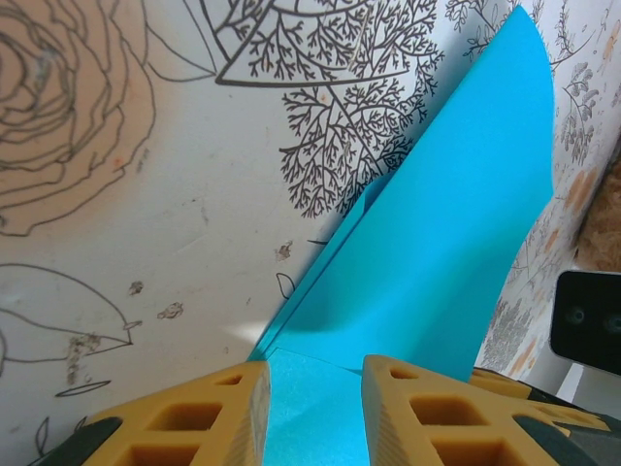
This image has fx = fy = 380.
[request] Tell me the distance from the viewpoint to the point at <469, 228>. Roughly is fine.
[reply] 13 centimetres
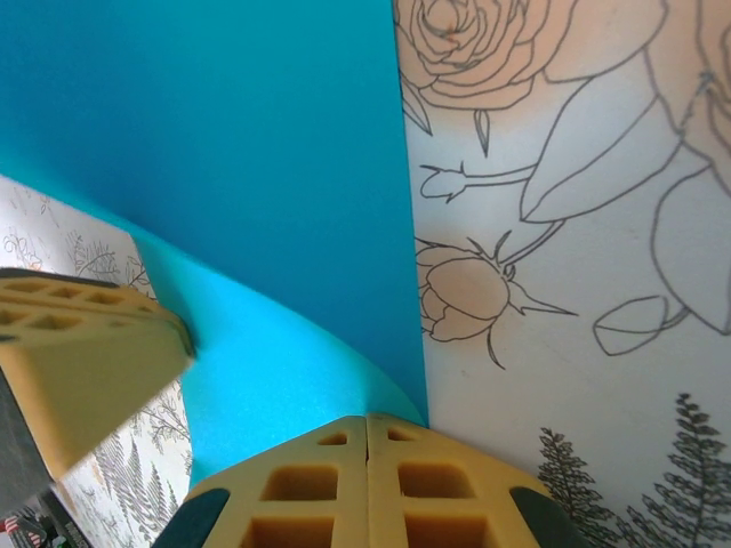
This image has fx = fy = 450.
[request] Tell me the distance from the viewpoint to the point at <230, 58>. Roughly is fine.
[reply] 8 centimetres
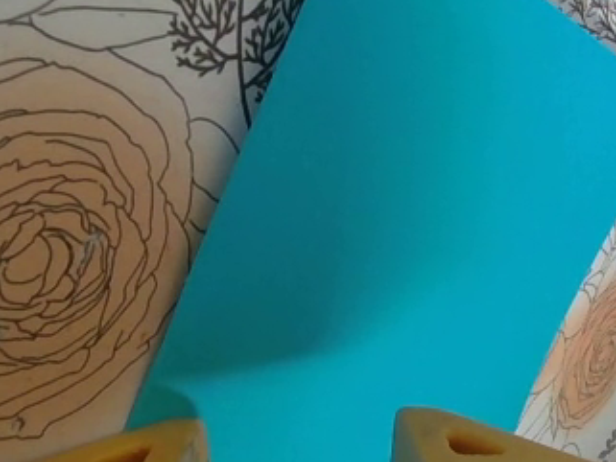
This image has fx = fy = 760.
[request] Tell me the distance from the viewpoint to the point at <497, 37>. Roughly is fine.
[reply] 10 centimetres
